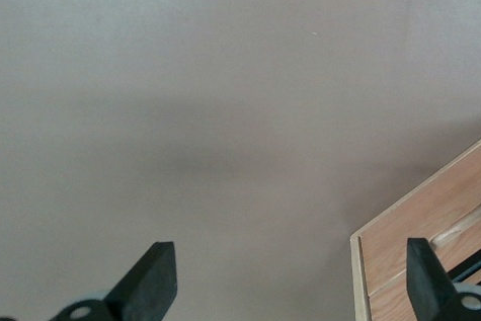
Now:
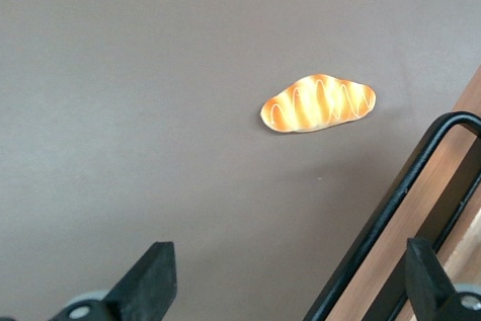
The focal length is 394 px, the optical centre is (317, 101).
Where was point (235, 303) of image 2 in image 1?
[222, 108]
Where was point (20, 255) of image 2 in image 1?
[76, 24]
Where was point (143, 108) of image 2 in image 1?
out of view
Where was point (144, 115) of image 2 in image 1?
out of view
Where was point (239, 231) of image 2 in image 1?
[238, 55]
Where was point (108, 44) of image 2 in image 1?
out of view
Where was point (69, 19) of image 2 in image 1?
out of view
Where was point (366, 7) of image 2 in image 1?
out of view
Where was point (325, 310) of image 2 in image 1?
moved
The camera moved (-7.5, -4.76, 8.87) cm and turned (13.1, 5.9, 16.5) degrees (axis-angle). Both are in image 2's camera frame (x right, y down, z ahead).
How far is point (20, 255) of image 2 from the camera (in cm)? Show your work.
In image 1: (76, 24)
Lens distortion: small
With the camera's turn undone = (76, 24) rotated by (-13.1, -5.9, -16.5) degrees = (16, 194)
Disparity in y = 194 - 255 = -61 px
Pixels from centre = 194 - 101 = 93 px
Depth = (focal length * move down - pixels from centre * move ahead) / disparity = (394 * (-4.76) - 93 * 8.87) / (-61) = (-1875.44 - 824.91) / (-61) = -2700.35 / (-61) = 44.3 cm
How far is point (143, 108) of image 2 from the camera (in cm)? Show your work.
In image 1: out of view, so can't triangulate
Depth by eye: about 46.4 cm
